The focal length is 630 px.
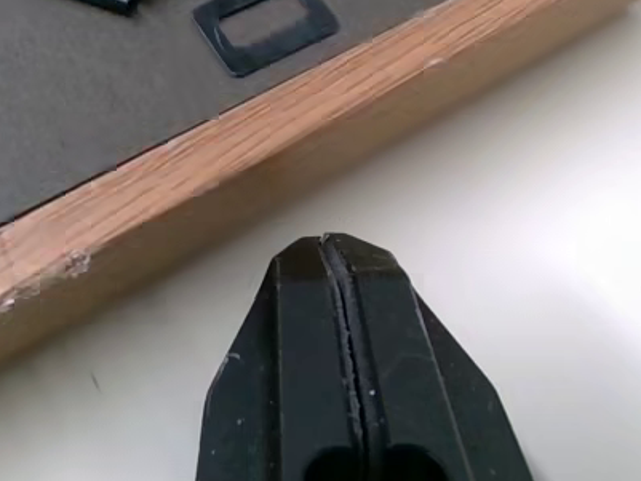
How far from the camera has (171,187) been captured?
8.7 centimetres

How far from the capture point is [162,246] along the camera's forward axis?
9.4cm

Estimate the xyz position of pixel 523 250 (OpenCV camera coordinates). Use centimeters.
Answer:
(3.5, 0.1, 11.3)

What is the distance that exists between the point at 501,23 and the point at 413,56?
0.053 ft

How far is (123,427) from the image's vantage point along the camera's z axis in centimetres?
9.7

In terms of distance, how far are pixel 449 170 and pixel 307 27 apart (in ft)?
0.125

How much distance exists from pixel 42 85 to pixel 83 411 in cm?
5.1

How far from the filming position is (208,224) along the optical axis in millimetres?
98

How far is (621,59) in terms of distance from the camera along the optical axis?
5.14 inches

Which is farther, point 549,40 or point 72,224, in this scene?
point 549,40

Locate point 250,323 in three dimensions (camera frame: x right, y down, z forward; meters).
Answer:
(-0.009, 0.011, 0.082)

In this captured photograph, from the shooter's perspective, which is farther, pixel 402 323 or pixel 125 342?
pixel 125 342

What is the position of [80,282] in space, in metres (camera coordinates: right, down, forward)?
(-0.034, 0.006, 0.087)

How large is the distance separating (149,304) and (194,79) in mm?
38

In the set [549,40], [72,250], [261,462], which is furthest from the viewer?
[549,40]

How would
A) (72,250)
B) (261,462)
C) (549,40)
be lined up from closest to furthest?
(261,462), (72,250), (549,40)

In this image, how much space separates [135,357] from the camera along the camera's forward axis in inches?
3.99

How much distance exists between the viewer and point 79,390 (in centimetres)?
9.9

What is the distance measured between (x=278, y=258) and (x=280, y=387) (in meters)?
0.029

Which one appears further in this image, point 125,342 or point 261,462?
point 125,342

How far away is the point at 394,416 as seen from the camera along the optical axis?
0.204 feet

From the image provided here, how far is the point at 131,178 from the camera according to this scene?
87 mm

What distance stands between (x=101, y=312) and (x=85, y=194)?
26 mm
